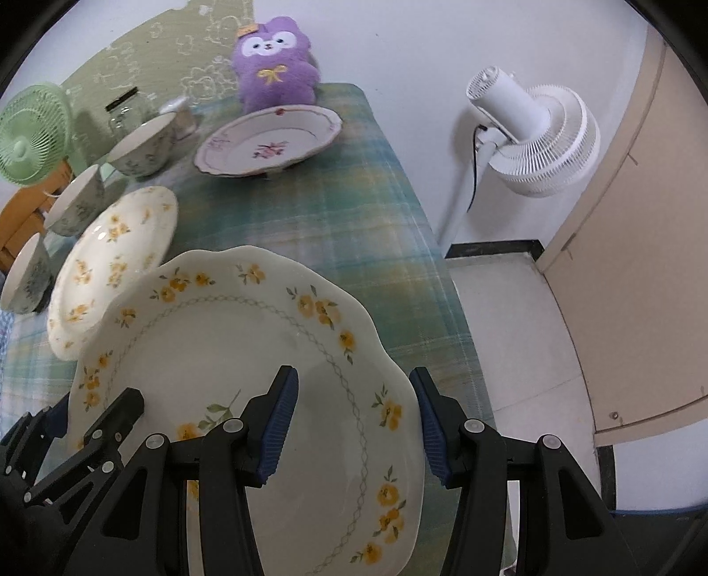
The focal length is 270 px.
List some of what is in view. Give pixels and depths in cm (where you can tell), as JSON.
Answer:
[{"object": "floor", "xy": [522, 337], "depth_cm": 92.1}, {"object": "beige door", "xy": [642, 266]}]

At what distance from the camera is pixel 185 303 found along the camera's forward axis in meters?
0.141

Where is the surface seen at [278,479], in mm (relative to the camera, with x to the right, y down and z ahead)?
(-35, 84, 108)

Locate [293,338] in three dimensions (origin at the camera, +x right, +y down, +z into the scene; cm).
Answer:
(-2.9, 1.7, 13.2)

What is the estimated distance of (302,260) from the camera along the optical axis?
0.203 meters

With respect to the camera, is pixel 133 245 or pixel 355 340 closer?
pixel 355 340

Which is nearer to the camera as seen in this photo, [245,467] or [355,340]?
[245,467]

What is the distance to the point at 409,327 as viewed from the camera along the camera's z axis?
176 mm

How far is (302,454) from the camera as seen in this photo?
112mm

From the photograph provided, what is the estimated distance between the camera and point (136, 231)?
0.723 feet

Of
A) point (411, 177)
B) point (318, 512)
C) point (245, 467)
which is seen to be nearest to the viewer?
point (245, 467)

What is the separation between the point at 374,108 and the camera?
19.45 inches

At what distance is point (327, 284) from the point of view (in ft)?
0.402

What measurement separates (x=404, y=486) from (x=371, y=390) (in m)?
0.042

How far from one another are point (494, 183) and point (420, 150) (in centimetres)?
30.6

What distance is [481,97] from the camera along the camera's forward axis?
1.093 feet

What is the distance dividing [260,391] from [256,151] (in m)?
0.284

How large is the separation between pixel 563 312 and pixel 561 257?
23.9 centimetres
